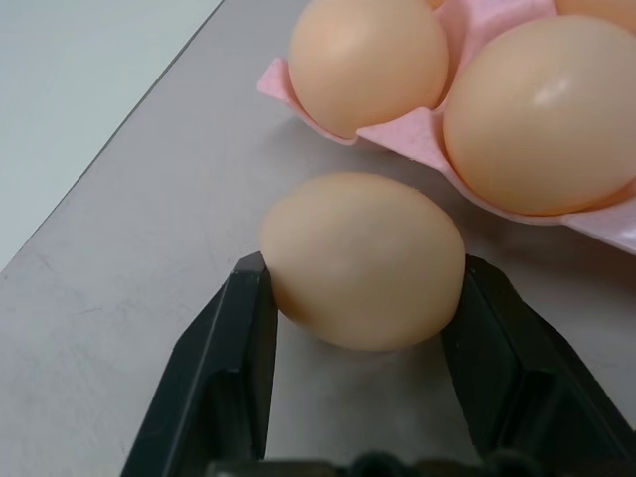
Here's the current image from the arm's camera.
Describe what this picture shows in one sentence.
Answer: A dark two-jawed gripper holds a tan egg above a grey surface, next to a pink carton with more eggs in it.
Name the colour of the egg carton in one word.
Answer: Pink
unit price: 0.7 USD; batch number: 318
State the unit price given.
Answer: 0.7 USD
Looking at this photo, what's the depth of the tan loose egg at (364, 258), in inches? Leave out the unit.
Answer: 2.9
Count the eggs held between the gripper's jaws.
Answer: One egg
